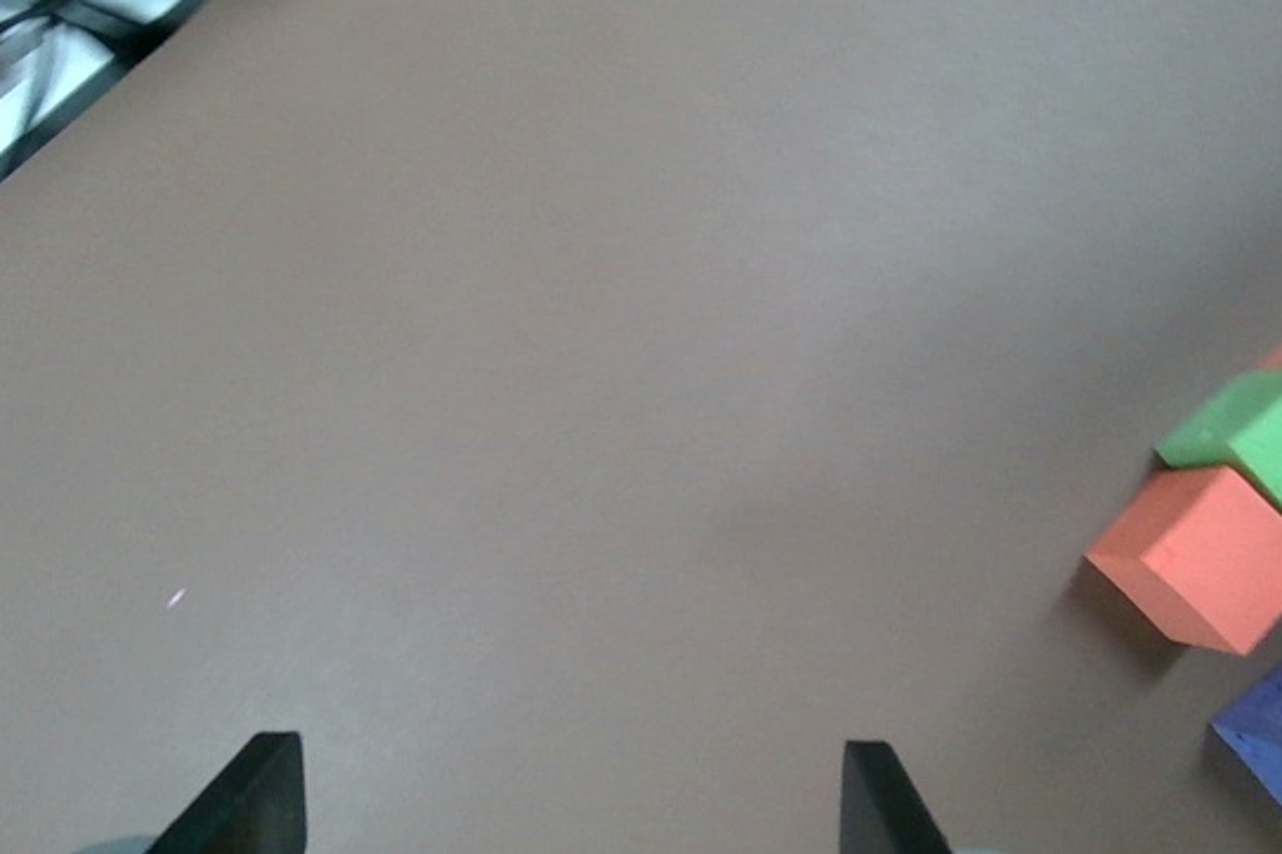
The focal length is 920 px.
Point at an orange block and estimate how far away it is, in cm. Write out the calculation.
Position in the image: (1200, 550)
Edge pixels: (1150, 620), (1263, 499)
Apparent size = √((1263 - 1150)² + (620 - 499)²) = 166 px
Physical size ≈ 7.8 cm
Depth = focal length · physical size / apparent size = 920 · 7.8 / 166 = 43.2 cm
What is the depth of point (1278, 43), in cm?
48.9
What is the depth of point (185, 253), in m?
0.495
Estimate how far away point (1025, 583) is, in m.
0.470
